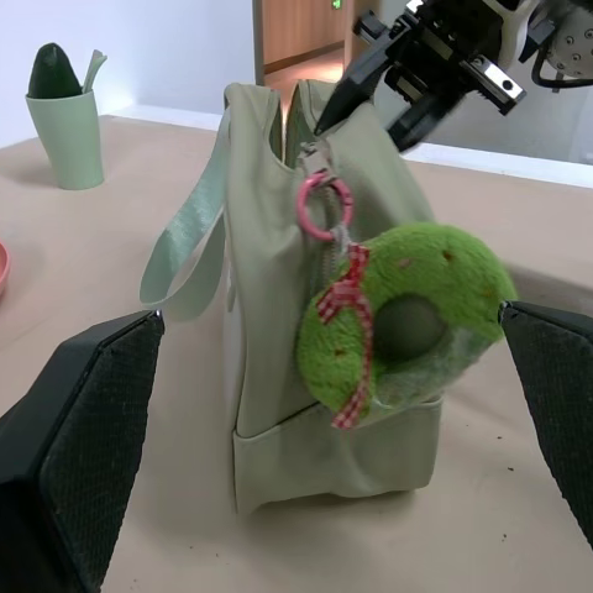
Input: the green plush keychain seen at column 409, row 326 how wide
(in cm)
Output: Roughly 7 cm.
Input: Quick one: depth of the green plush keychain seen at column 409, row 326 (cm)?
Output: Roughly 15 cm.
